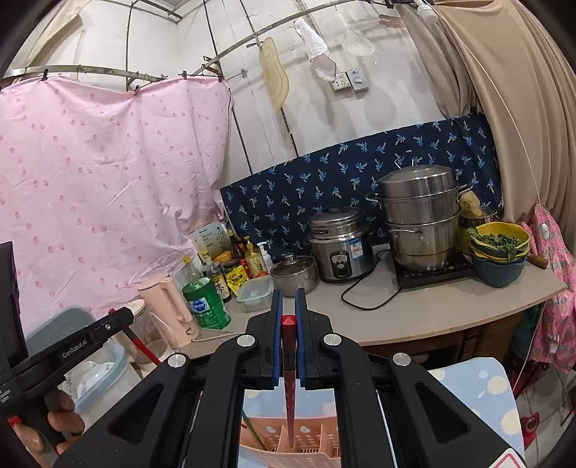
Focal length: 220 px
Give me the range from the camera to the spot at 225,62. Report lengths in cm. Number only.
100.5
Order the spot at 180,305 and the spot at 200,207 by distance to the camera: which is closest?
spot at 180,305
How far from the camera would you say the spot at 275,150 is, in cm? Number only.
113.0
